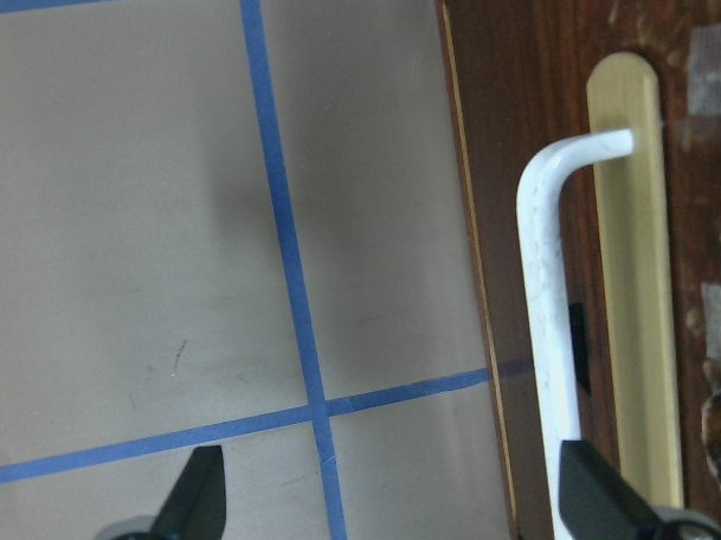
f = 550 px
Operator: The white handle: left or right of the hand? Tell me briefly.
Robot: To center on the white handle, the arm must translate right.
